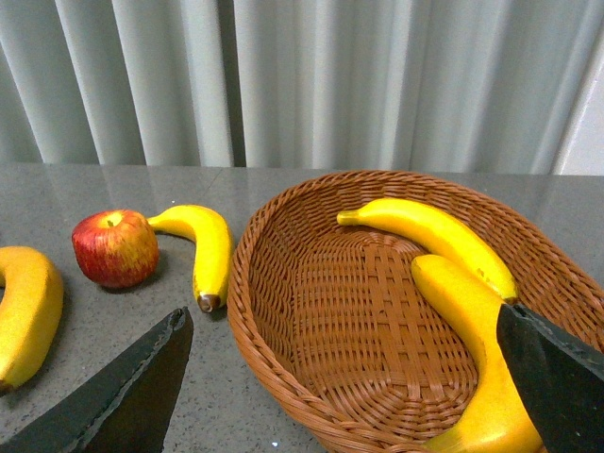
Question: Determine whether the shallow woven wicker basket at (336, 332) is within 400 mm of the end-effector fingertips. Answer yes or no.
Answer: Yes.

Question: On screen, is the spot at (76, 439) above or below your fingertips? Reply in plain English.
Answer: The spot at (76, 439) appears below the fingertips in the photo.

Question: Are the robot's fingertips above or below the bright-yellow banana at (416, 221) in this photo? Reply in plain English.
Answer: In the photo, the robot's fingertips are below the bright-yellow banana at (416, 221).

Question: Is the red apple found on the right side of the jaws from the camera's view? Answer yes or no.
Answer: No.

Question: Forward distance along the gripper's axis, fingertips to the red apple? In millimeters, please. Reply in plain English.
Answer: I'd say 199 mm.

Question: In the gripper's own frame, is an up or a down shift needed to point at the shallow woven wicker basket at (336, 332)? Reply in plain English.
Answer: Shift down.

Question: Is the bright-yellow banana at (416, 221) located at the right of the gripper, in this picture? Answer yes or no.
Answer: Yes.

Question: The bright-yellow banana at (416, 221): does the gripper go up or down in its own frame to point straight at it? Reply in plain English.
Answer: Move the gripper down.

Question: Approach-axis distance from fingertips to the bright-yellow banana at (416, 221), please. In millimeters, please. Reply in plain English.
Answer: I'd say 265 mm.

